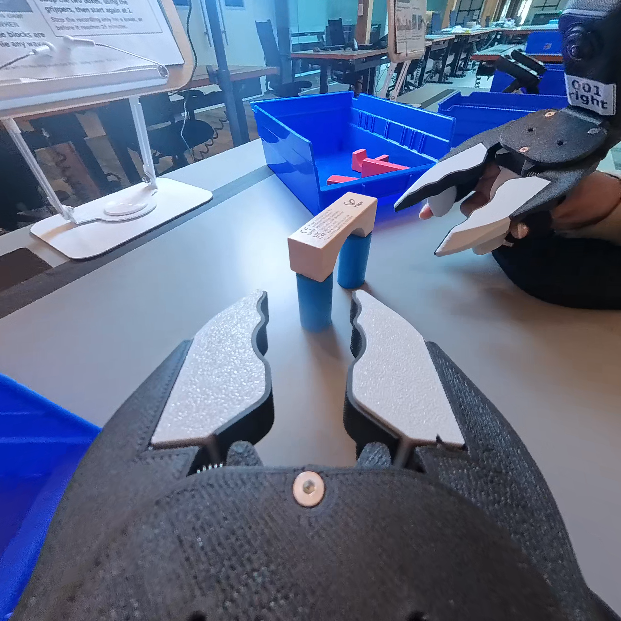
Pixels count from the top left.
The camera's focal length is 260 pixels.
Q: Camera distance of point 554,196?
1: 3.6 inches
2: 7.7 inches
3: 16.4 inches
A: 2: 7.7 inches
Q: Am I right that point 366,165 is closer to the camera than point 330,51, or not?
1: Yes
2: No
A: 1: Yes
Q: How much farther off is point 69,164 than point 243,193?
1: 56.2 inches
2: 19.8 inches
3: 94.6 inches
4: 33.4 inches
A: 4: 33.4 inches
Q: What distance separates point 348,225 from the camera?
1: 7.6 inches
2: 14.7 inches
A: 1: 7.6 inches
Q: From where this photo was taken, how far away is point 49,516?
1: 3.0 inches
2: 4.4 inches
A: 2: 4.4 inches
